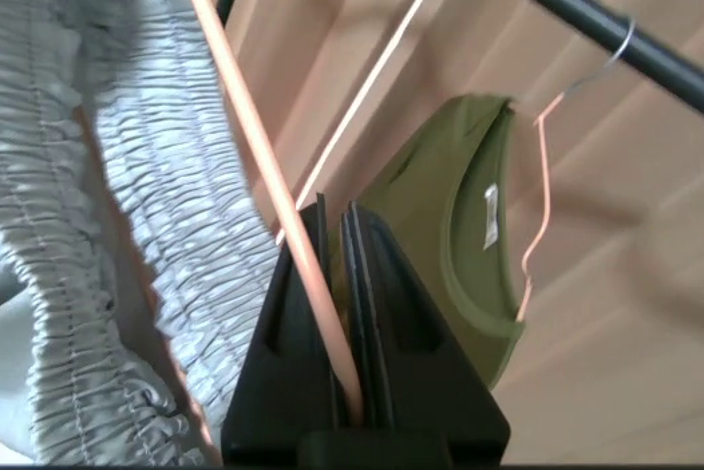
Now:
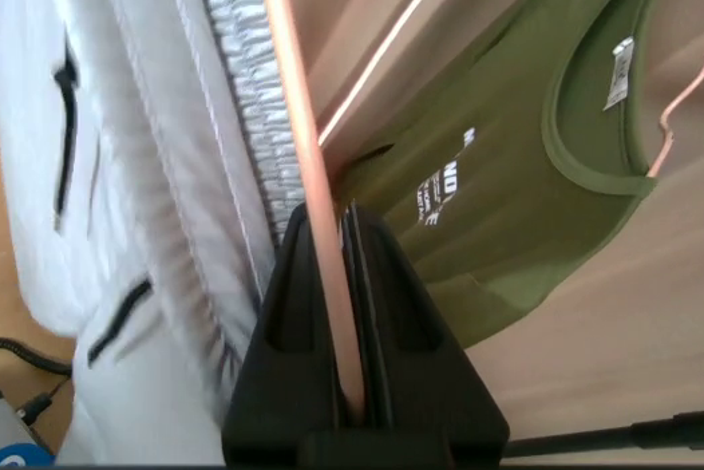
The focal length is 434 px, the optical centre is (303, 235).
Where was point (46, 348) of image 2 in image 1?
out of view
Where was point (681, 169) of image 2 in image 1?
[583, 262]
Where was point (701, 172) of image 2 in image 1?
[600, 263]
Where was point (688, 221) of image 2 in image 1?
[602, 306]
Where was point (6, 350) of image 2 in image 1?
out of view
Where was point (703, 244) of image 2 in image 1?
[619, 325]
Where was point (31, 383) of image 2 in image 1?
out of view
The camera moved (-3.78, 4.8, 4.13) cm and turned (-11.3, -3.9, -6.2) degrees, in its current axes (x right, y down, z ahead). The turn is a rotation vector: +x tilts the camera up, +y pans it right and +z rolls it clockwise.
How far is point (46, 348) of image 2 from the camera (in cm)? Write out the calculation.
Same point in image 1: out of view, so can't triangulate
Estimated depth: about 88.6 cm
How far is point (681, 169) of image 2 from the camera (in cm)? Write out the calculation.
Same point in image 1: (583, 262)
Lens distortion: too large to triangulate
Estimated depth: about 52.1 cm
